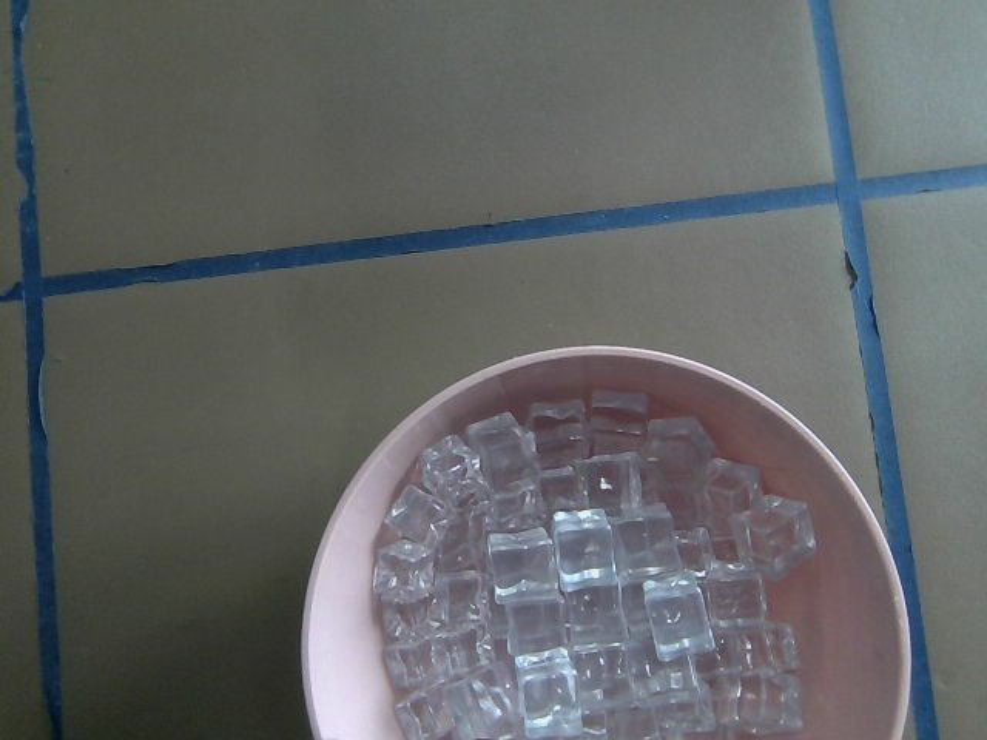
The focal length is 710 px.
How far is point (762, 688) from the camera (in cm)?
28.5
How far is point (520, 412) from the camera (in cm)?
29.8
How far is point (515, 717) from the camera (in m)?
0.28
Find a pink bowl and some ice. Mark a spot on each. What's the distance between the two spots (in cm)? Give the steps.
Pink bowl: at (841, 602), depth ≈ 26.5 cm
Ice: at (776, 538), depth ≈ 28.0 cm
Difference across the image ≈ 2.7 cm
Depth difference = 28.0 - 26.5 = 1.5 cm
Straight-line distance = √(difference across the image² + depth difference²) = √(2.7² + 1.5²) = 3.1 cm
